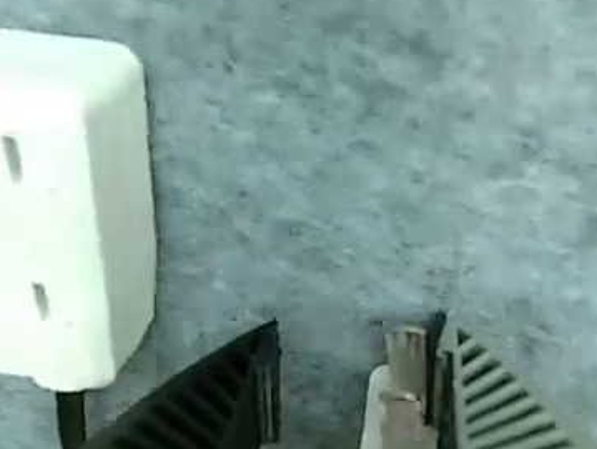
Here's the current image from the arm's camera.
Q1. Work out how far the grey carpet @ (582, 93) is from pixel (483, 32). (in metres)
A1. 0.015

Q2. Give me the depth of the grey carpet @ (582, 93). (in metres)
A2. 0.096

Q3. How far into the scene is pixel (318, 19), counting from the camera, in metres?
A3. 0.096

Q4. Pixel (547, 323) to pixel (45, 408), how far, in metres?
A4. 0.095

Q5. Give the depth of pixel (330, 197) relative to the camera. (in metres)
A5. 0.111

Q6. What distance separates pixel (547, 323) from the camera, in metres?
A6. 0.118

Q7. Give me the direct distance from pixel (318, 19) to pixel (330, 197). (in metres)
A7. 0.027

